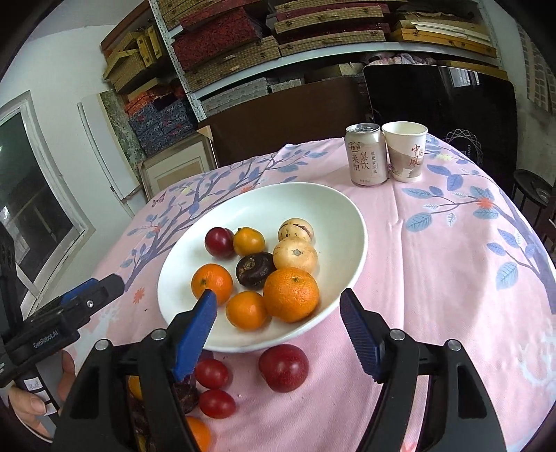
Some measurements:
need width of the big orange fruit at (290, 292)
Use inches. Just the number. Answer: 1.8
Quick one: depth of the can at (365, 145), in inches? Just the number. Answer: 10.5
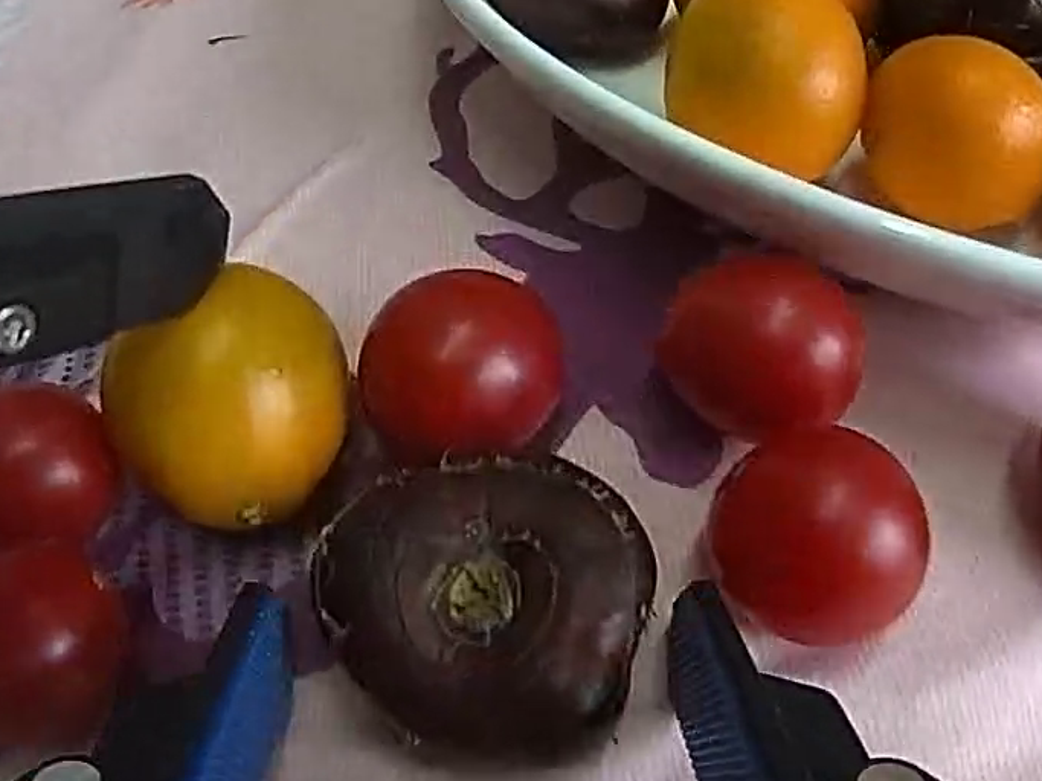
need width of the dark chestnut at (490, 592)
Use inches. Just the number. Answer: 1.6
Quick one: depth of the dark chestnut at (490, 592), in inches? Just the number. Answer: 4.3
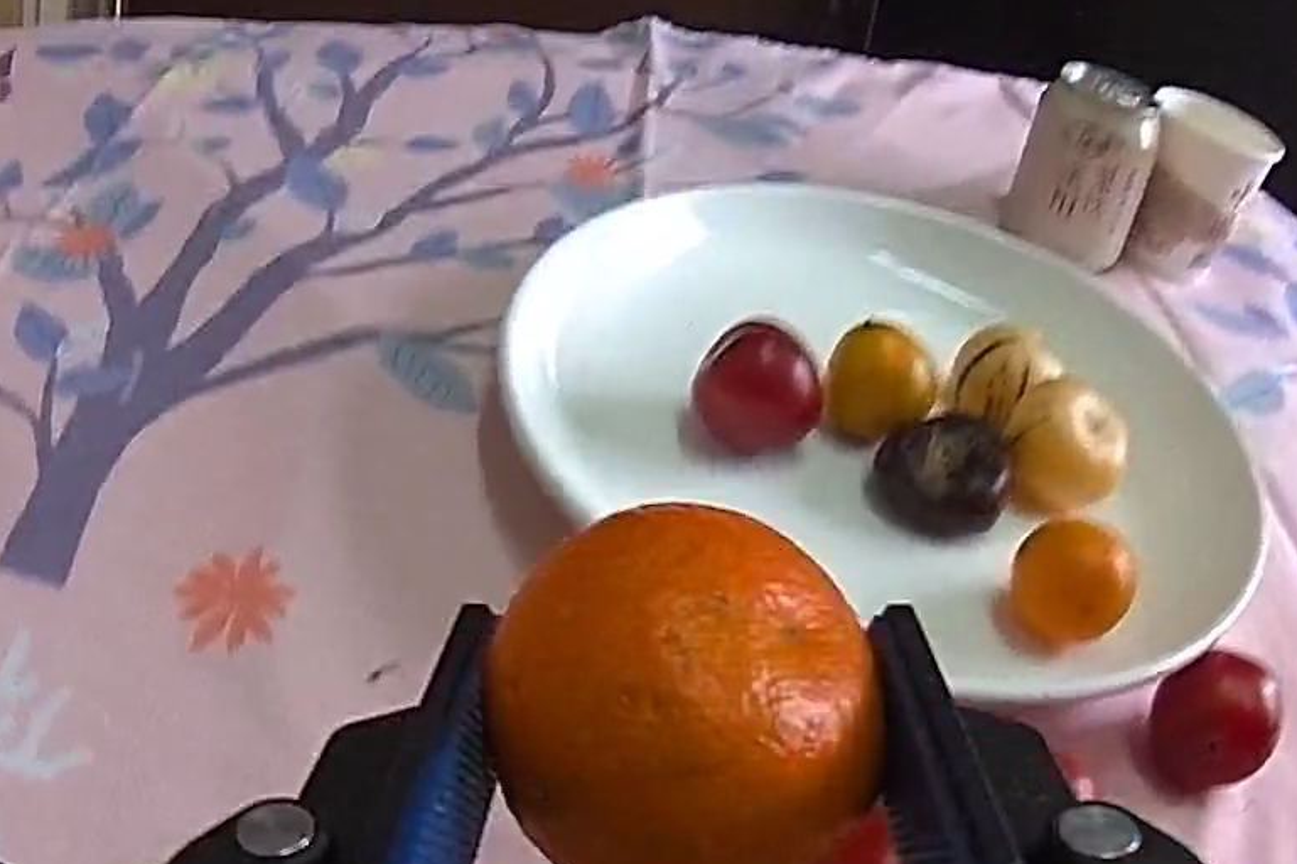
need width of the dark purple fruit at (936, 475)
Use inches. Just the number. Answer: 1.7
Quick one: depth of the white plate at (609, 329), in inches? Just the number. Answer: 13.9
